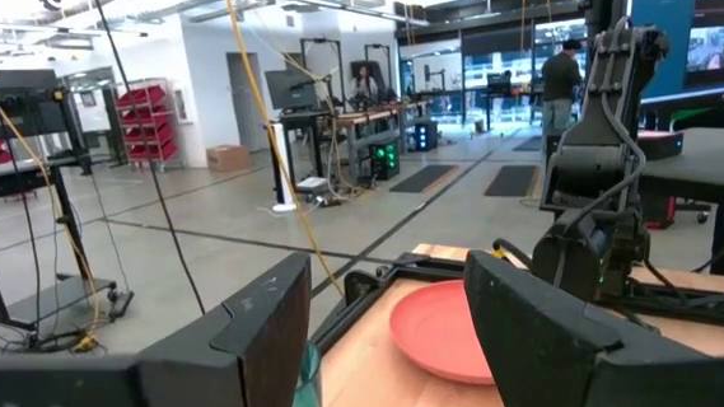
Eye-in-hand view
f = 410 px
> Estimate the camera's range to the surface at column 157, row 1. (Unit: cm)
583.4 cm
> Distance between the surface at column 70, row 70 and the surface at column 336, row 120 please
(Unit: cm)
414.4 cm
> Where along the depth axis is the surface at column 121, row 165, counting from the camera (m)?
6.730 m
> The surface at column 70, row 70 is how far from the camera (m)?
5.890 m
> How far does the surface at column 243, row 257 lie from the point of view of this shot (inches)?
132.6 in
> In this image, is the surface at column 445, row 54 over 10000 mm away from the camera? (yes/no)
no
